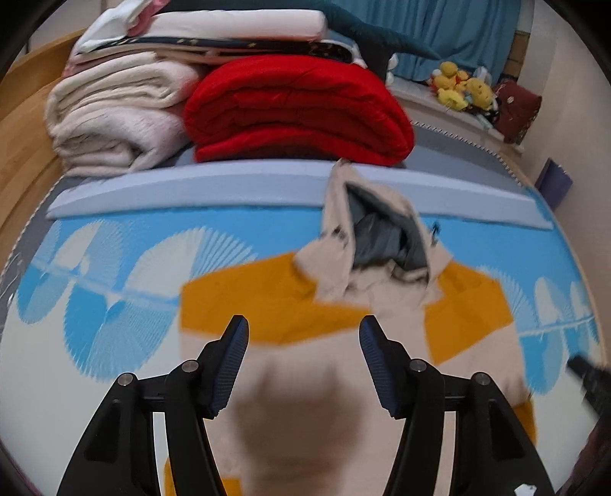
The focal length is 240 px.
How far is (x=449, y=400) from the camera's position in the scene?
6.0cm

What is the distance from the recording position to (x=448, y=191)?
52.9 cm

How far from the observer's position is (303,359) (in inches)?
10.54

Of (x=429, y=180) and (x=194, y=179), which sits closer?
(x=194, y=179)

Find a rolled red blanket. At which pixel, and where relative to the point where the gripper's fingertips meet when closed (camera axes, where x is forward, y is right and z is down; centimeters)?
[298, 111], offset (29.9, -1.3, -34.9)

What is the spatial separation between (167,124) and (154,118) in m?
0.04

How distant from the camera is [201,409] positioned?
6.1 centimetres

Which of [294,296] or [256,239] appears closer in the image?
[294,296]

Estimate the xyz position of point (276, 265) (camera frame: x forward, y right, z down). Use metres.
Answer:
(0.358, -0.043, 0.011)

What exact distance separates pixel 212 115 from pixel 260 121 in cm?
10.9

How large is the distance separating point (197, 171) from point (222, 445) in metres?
0.50

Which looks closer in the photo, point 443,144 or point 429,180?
point 429,180

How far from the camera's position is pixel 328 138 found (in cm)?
48.9

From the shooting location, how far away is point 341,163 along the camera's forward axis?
1.552 feet

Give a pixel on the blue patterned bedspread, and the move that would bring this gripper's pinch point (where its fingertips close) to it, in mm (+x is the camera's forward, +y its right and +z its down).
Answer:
(114,290), offset (176, -328, 19)

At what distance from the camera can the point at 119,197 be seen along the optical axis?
16.04 inches

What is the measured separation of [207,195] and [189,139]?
0.24 meters

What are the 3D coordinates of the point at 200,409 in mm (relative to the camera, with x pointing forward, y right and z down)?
(61, -35, 50)

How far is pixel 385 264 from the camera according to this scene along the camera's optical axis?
35.5 centimetres
